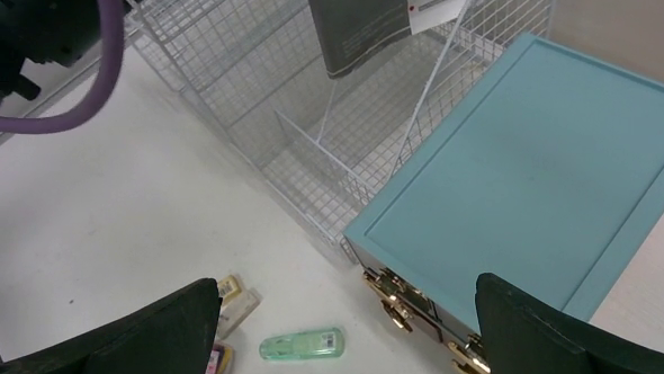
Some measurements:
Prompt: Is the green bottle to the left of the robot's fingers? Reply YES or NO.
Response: YES

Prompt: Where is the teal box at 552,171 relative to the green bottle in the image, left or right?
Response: right

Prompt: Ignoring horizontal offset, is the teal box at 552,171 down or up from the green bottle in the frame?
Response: up

